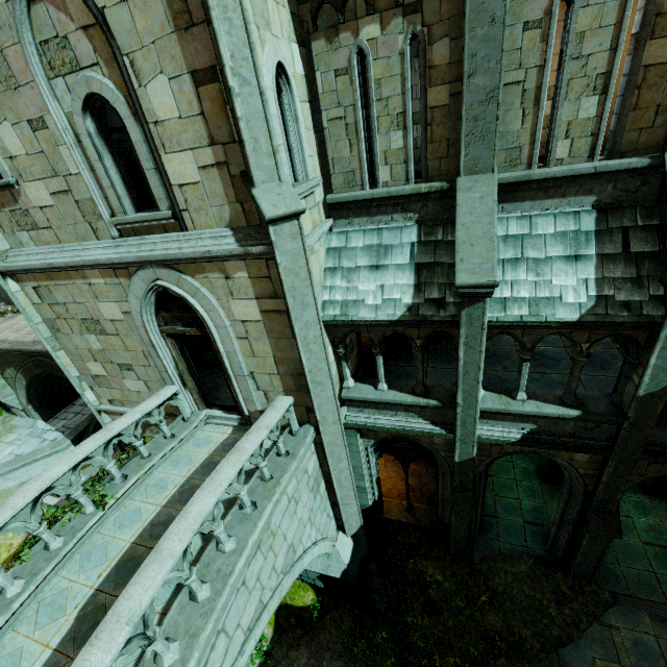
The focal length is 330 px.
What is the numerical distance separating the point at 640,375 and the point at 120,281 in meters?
10.6

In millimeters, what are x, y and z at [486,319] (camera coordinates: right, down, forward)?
(2942, -271, 6426)

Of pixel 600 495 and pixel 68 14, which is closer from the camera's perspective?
pixel 68 14

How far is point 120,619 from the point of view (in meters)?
3.56

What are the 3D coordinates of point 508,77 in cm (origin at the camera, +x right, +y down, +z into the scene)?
(299, -438, 570)

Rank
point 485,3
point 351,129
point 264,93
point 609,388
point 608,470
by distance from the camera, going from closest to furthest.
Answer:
point 264,93 → point 485,3 → point 351,129 → point 608,470 → point 609,388

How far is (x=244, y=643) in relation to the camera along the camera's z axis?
17.6ft

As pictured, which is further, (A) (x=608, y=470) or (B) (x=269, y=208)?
(A) (x=608, y=470)

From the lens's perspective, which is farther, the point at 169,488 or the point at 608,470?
the point at 608,470

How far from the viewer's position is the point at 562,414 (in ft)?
23.6

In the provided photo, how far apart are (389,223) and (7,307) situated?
79.0ft

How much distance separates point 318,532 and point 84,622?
16.1ft

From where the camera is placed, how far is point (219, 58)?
4488 millimetres

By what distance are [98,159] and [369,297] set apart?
18.7 feet

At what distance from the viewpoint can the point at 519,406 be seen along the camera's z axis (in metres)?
7.49

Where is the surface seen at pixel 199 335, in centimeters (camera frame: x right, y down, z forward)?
(-299, 3, 745)

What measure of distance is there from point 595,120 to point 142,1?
7183mm

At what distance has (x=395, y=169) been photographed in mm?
6941

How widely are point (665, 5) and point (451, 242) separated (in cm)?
424

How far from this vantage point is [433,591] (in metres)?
9.98

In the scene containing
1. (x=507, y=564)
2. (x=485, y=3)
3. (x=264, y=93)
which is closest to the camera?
(x=264, y=93)

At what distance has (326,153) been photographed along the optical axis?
736cm

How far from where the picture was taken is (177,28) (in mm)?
4539
